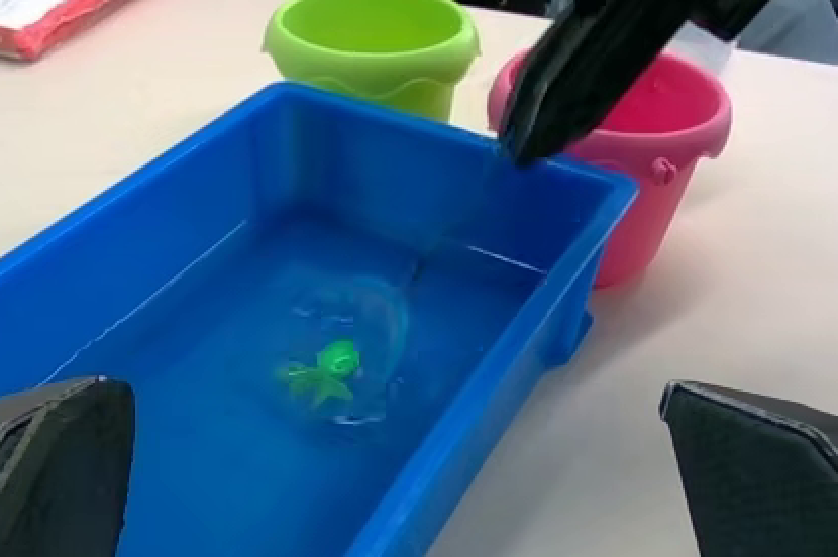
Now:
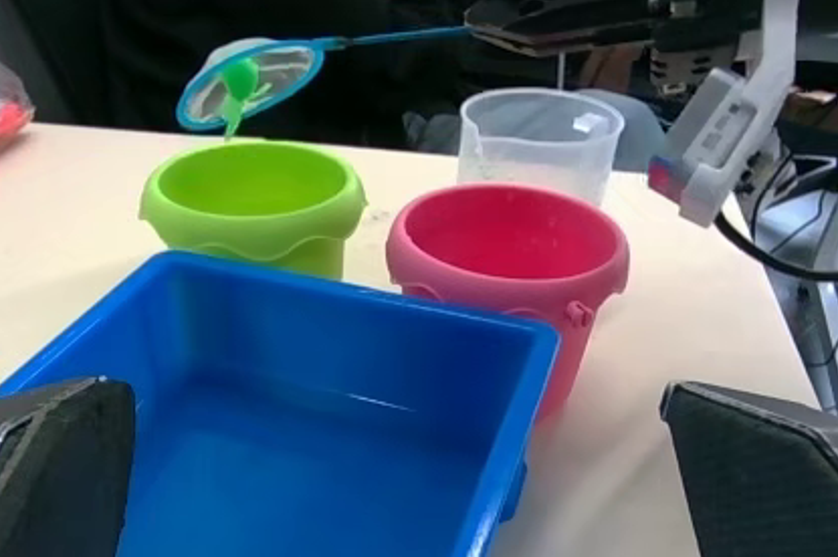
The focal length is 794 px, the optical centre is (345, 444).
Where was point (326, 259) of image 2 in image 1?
[431, 100]
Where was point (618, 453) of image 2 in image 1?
[686, 320]
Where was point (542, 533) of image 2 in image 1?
[593, 381]
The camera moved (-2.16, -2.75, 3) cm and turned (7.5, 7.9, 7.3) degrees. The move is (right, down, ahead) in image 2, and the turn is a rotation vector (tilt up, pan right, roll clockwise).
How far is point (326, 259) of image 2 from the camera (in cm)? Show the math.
Match in image 1: (431, 100)
Lens distortion: small
Without the rotation = (431, 100) rotated by (-7.5, -7.9, -7.3) degrees = (284, 217)
Parallax in x = 284 - 326 = -42 px
Pixels from centre = 284 - 345 = -61 px
Depth = (focal length * move right - pixels from centre * move ahead) / parallax = (794 * (-2.16) - (-61) * 3) / (-42) = (-1715.04 - (-183)) / (-42) = -1532.04 / (-42) = 36.5 cm
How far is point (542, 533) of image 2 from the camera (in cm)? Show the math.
Match in image 1: (593, 381)
Lens distortion: small
Without the rotation = (593, 381) rotated by (-7.5, -7.9, -7.3) degrees = (473, 462)
Parallax in y = 462 - 533 = -71 px
Pixels from centre = 462 - 444 = 18 px
Depth = (focal length * move down - pixels from centre * move ahead) / parallax = (794 * (-2.75) - 18 * 3) / (-71) = (-2183.5 - 54) / (-71) = -2237.5 / (-71) = 31.5 cm
